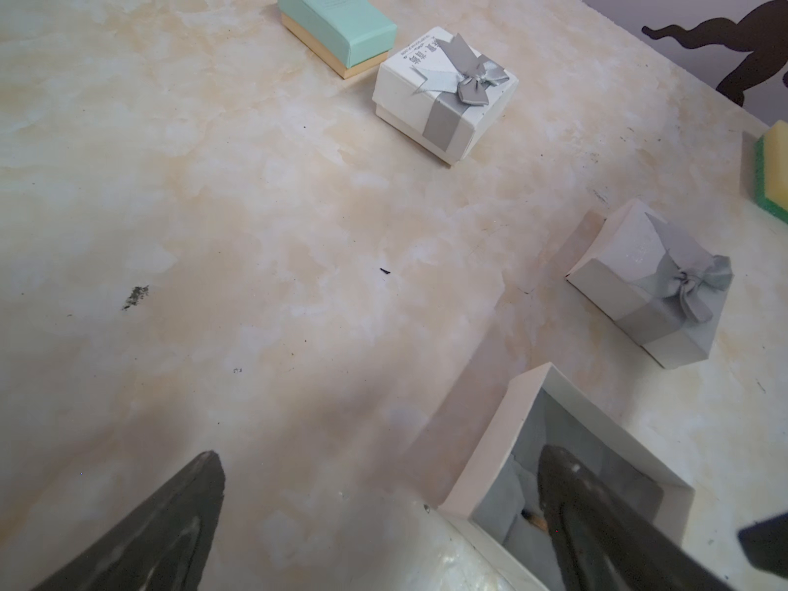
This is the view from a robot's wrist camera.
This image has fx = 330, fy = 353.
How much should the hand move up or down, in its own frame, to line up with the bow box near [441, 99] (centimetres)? Up 9.0 centimetres
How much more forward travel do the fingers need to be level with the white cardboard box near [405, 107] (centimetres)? 18.6 centimetres
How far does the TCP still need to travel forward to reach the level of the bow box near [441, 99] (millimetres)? 171 millimetres
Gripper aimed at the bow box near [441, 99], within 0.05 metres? No
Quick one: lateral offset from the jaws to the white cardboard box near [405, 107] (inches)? Right 0.7 inches
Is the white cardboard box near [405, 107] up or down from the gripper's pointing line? Up
